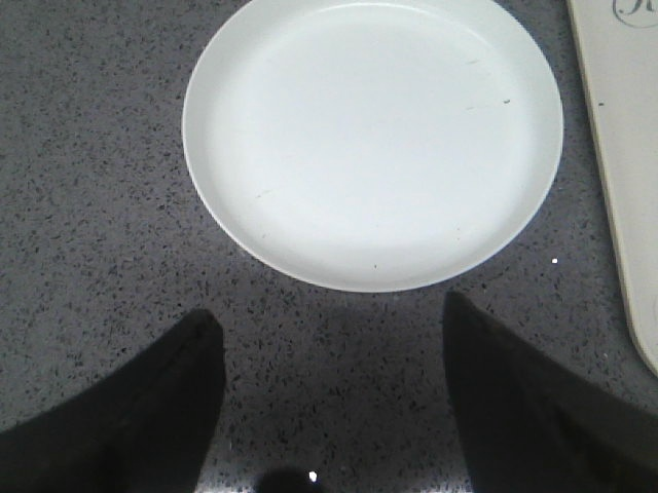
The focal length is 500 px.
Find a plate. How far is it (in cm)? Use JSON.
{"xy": [373, 143], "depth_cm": 26.0}
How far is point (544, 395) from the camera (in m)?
0.076
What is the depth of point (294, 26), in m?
0.286
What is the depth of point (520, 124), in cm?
25.7
